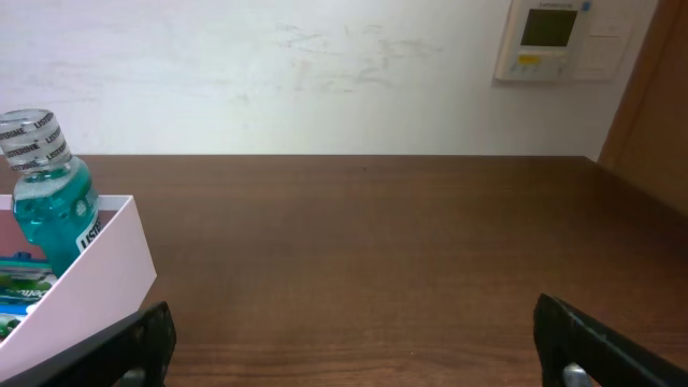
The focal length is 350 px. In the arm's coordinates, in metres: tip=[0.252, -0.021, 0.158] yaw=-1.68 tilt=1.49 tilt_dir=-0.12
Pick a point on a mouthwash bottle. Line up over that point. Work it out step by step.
Mouthwash bottle: at (56, 197)
Going straight down, the gripper lands: below the picture
Gap right in the picture ≈ -0.184 m
Gap up in the picture ≈ 0.129 m
Picture right, in the arm's axes = (cos(yaw), sin(yaw)) = (cos(-1.68), sin(-1.68)) = (-0.109, -0.994)
Picture up, in the arm's axes = (-sin(yaw), cos(yaw)) = (0.994, -0.109)
Move = gap right × picture right + gap up × picture up = -0.184 × (-0.109, -0.994) + 0.129 × (0.994, -0.109) = (0.148, 0.169) m
Goal = tip + move = (0.252, -0.021) + (0.148, 0.169) = (0.400, 0.148) m
Distance to move = √(0.148² + 0.169²) = 0.225 m
Lined up already (within 0.02 m)? 0.225 ≥ 0.02, so no
